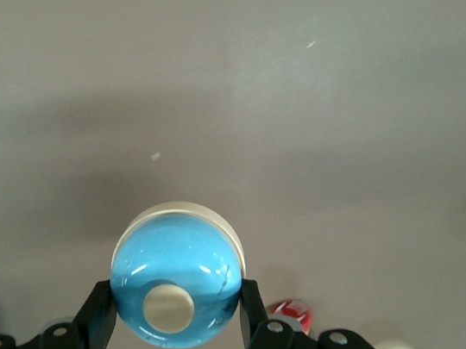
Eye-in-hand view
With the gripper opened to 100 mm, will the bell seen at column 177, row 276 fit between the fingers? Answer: Yes.
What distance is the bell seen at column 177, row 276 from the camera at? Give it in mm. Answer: 130 mm.
